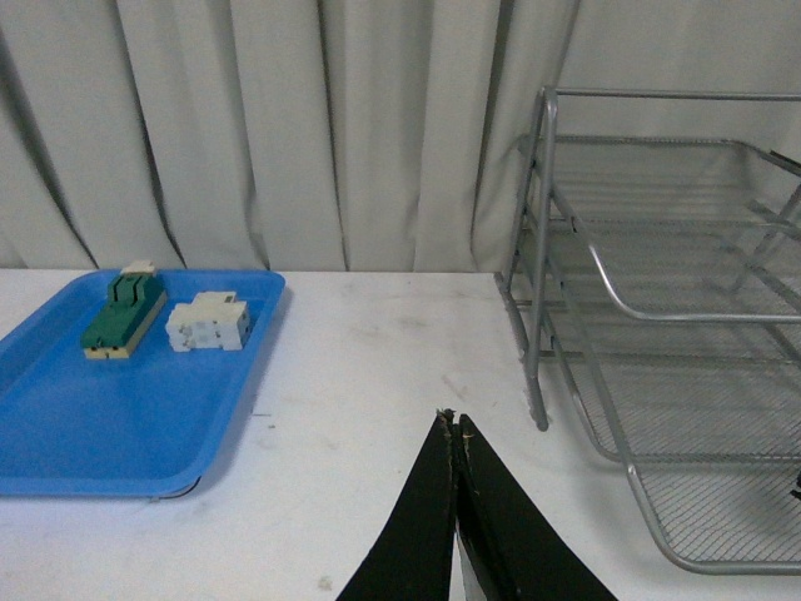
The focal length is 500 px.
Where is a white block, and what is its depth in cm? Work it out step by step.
Pixel: (209, 321)
Opposite edges: (168, 322), (249, 320)
Size in the image = sqrt((249 - 168)^2 + (322 - 320)^2) = 81 px
Actual size ≈ 8.4 cm
Depth = focal length * actual size / size in the image = 500 * 8.4 / 81 = 51.9 cm
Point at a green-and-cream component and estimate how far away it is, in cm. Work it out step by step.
Pixel: (123, 317)
Opposite edges: (105, 303), (148, 328)
Size in the image = sqrt((148 - 105)^2 + (328 - 303)^2) = 50 px
Actual size ≈ 5.7 cm
Depth = focal length * actual size / size in the image = 500 * 5.7 / 50 = 57.0 cm
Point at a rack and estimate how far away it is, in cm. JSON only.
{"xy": [651, 314], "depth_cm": 32.7}
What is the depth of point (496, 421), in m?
0.46
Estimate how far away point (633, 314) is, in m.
0.33
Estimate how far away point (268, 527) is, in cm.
36.5
